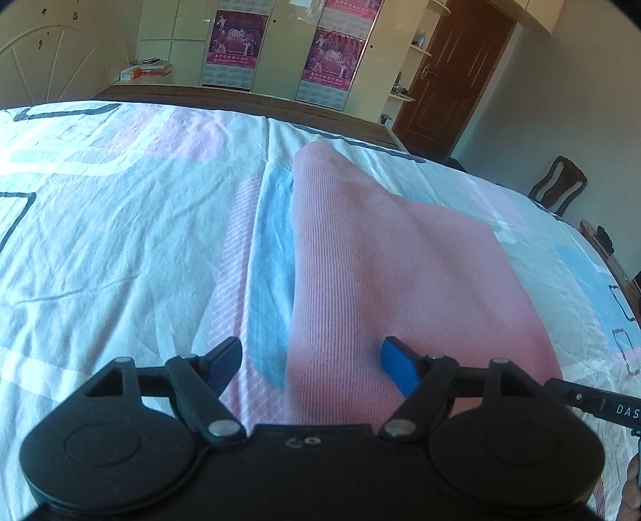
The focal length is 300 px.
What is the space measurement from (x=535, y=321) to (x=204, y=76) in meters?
2.466

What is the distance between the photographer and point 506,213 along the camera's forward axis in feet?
1.525

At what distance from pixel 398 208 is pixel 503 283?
0.395ft

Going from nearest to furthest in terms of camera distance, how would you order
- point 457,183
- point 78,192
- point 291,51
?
1. point 78,192
2. point 457,183
3. point 291,51

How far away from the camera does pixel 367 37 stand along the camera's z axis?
173.2 cm

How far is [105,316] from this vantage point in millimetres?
163

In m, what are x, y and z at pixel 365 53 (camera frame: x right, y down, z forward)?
(0.405, -1.697, 1.842)

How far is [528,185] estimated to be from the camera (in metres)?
2.115

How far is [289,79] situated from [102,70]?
1388 millimetres

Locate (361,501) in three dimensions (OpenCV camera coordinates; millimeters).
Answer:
(8, 40, 41)

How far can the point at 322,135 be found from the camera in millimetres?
440

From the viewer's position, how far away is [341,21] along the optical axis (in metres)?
1.628

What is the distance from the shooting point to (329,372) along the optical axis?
134mm

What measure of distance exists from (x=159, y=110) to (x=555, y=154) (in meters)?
2.825

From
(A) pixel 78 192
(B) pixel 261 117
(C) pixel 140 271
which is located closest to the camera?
(C) pixel 140 271

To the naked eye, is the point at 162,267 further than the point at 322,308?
Yes

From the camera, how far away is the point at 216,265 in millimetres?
220

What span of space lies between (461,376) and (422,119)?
10.845ft

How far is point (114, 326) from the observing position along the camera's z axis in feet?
0.529

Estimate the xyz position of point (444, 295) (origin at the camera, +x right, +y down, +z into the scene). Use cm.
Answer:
(9.1, 1.6, 19.3)

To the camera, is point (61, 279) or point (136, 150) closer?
point (61, 279)

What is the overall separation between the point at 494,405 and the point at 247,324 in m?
0.159

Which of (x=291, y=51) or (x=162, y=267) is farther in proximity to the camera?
(x=291, y=51)
